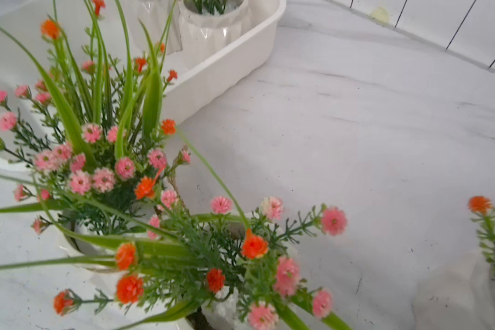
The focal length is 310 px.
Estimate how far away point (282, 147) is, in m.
0.337
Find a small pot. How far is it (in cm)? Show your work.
Position in the image: (207, 31)
Endpoints: (180, 36), (250, 8)
Span in the image = sqrt((250 - 180)**2 + (36 - 8)**2) = 75 px
Actual span ~ 8.6 cm
Depth = focal length * actual span / span in the image = 310 * 8.6 / 75 = 35.5 cm
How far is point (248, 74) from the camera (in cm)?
40.3
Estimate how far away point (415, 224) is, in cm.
28.5
